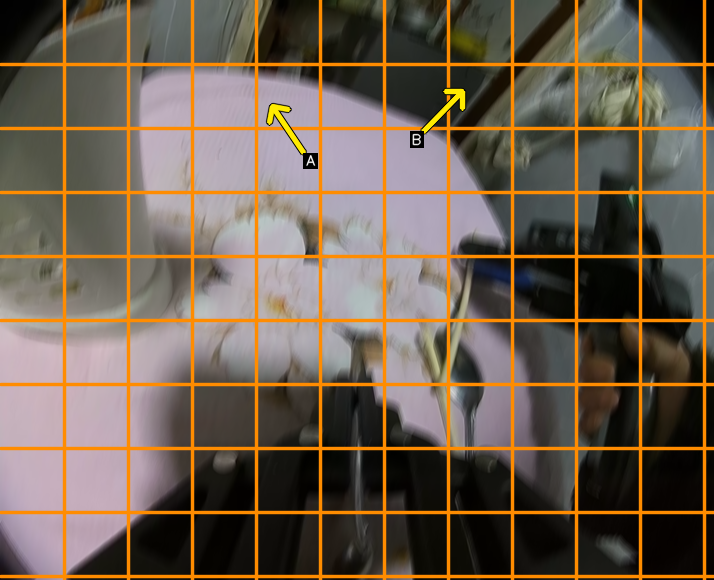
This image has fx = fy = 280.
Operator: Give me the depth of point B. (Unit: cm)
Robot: 78 centimeters
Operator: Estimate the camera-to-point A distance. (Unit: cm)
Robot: 20 centimeters
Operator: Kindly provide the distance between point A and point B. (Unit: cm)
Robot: 104 centimeters
